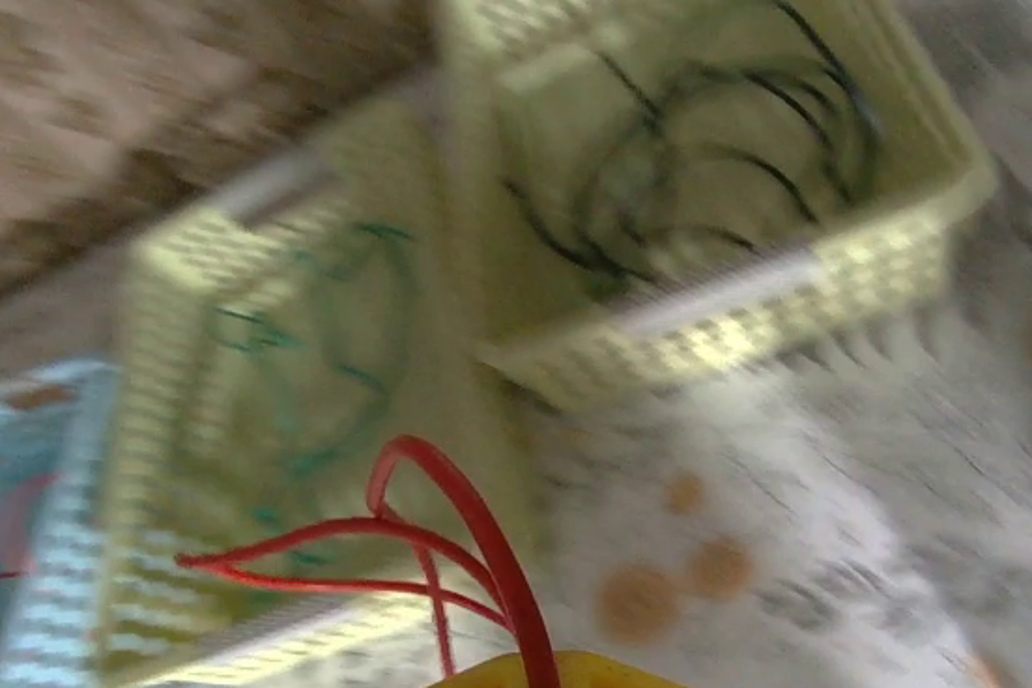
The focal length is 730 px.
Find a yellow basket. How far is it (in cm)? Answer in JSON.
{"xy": [533, 96], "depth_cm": 49.3}
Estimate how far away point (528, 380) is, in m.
0.339
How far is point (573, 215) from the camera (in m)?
0.434
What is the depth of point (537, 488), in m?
0.372
